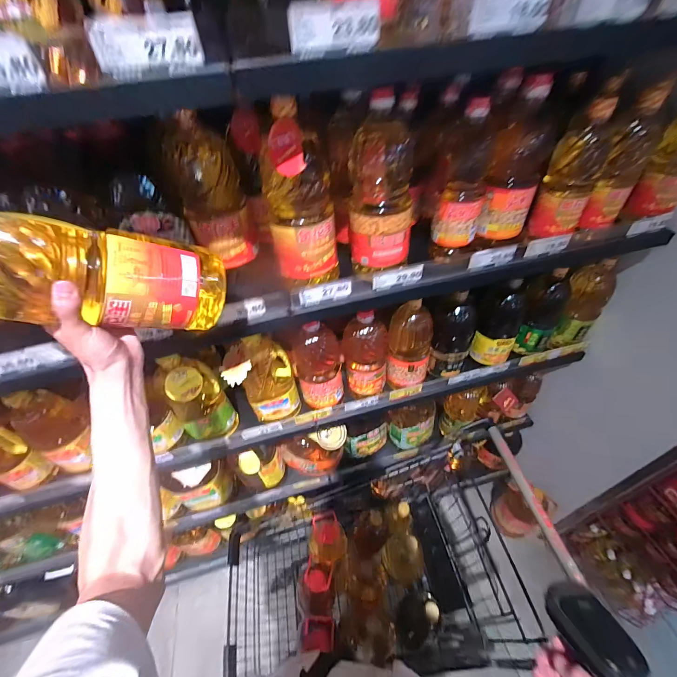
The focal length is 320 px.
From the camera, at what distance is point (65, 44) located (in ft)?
0.93

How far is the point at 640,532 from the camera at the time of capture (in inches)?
34.93

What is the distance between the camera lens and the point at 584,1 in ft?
1.16

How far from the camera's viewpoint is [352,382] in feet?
2.62

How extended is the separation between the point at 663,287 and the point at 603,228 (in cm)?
26.1

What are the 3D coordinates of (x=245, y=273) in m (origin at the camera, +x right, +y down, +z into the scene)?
(-0.183, -0.129, 0.624)

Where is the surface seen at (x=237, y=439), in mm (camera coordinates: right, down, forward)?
(-245, 244, 764)

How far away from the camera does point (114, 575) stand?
32.0cm

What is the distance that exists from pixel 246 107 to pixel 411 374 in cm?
63.3

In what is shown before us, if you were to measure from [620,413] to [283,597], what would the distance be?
1.09 meters

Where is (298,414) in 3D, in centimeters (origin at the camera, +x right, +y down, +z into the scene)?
(-10.4, 19.6, 81.2)

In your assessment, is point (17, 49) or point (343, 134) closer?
point (17, 49)

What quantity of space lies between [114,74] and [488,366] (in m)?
0.89

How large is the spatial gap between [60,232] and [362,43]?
0.36 m

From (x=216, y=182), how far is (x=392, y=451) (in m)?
0.96

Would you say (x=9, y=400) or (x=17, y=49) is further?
(x=9, y=400)

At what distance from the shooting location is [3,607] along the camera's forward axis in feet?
3.26

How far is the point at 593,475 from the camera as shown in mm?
996

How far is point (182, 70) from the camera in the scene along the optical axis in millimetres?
309

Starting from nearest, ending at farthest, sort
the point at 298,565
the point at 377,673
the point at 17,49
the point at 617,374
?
1. the point at 17,49
2. the point at 377,673
3. the point at 617,374
4. the point at 298,565

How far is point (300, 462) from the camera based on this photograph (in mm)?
996

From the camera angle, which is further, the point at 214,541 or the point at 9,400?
the point at 214,541

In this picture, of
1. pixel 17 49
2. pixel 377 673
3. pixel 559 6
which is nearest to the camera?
pixel 17 49
